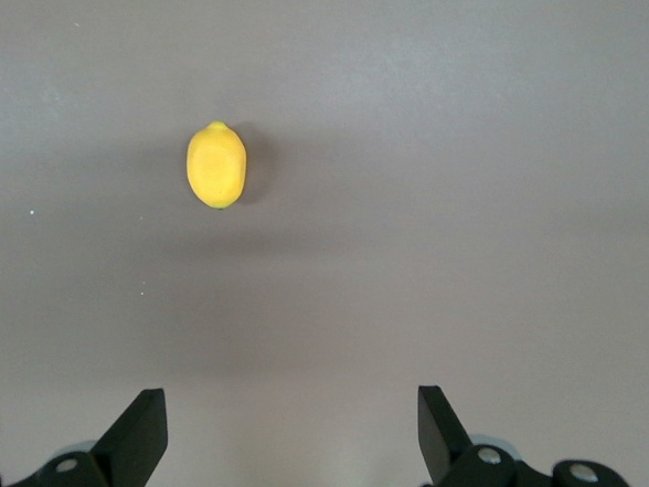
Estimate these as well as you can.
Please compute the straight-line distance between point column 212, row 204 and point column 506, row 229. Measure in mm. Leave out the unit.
337

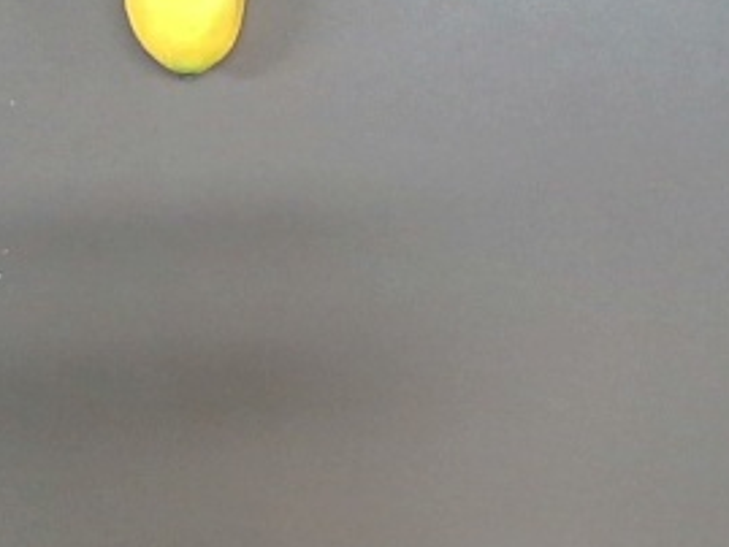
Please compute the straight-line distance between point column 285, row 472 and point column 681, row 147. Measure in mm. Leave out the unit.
284

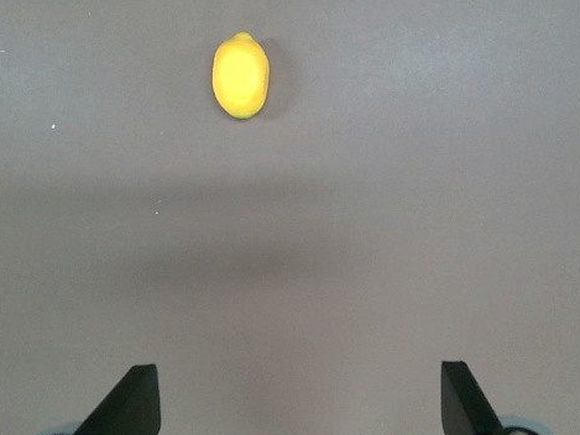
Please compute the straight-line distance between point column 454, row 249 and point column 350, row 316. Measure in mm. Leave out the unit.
153

